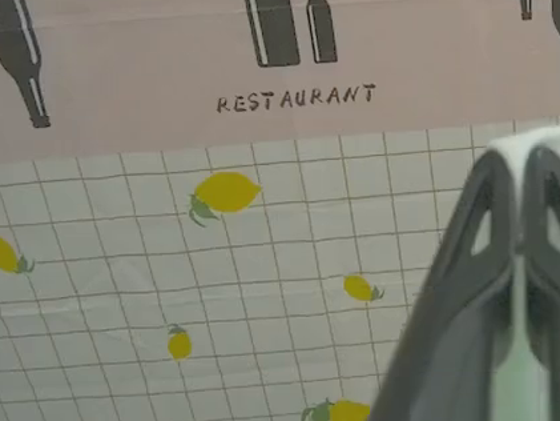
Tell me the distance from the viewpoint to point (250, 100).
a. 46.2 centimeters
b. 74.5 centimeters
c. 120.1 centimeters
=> b. 74.5 centimeters
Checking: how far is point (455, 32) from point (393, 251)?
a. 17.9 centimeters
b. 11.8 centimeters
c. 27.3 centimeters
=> c. 27.3 centimeters
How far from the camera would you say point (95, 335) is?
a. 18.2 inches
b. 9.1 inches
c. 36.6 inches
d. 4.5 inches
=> c. 36.6 inches
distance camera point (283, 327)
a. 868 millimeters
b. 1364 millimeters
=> a. 868 millimeters
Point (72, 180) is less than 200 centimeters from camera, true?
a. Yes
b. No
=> a. Yes
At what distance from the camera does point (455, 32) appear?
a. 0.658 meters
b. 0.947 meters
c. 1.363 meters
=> a. 0.658 meters
